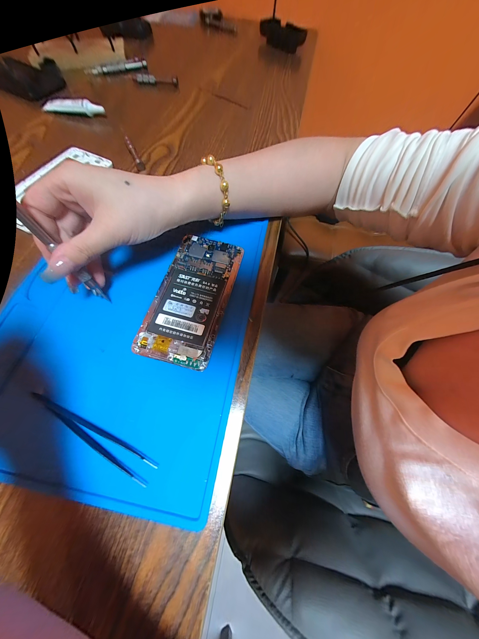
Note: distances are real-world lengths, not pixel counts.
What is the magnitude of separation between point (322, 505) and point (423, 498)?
0.336 m

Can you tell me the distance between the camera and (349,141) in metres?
0.236

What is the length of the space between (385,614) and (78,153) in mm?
732

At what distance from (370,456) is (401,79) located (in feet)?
1.774

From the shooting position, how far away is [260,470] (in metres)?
0.421

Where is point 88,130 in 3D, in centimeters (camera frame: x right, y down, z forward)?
(-25.1, -31.5, 33.8)

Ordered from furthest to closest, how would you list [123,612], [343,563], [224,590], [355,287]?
[224,590]
[355,287]
[343,563]
[123,612]

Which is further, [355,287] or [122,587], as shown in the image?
[355,287]

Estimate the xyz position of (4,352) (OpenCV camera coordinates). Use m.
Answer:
(-0.205, 0.029, 0.177)

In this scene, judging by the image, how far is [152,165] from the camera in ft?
0.956

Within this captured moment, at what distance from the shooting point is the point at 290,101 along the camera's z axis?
0.431m

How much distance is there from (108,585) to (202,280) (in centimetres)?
22.9

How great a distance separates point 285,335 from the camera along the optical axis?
357 millimetres

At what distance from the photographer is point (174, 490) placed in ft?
0.482

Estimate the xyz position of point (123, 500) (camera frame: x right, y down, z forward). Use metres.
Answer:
(-0.082, 0.128, 0.143)

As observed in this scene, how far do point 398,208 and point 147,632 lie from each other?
15.05 inches

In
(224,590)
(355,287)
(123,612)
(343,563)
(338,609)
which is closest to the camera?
(123,612)

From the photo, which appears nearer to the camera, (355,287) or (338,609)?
(338,609)

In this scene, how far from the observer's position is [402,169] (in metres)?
0.198

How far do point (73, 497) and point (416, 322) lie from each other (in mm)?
315

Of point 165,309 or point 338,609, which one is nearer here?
point 165,309

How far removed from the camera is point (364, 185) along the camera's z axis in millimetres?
223

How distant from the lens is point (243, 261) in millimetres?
224
